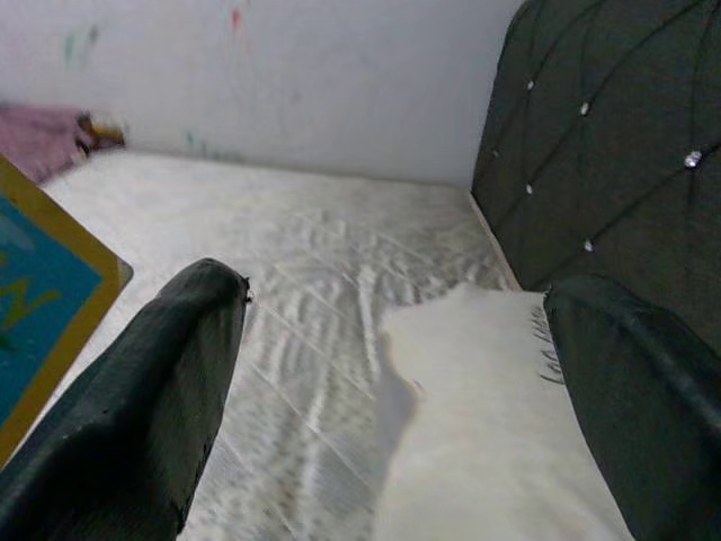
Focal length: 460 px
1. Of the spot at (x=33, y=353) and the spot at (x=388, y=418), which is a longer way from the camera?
The spot at (x=388, y=418).
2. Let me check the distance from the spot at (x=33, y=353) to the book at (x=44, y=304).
2.5 cm.
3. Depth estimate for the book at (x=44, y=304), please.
23.7 cm.
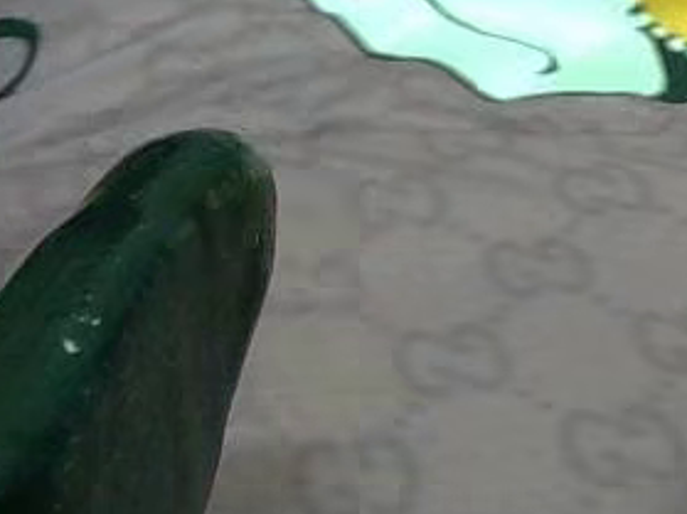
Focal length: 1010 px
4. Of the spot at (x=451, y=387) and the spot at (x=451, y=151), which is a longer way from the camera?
The spot at (x=451, y=151).
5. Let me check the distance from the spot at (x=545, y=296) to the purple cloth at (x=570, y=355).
1.2 cm.
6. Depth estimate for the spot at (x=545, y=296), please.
16.1 cm.
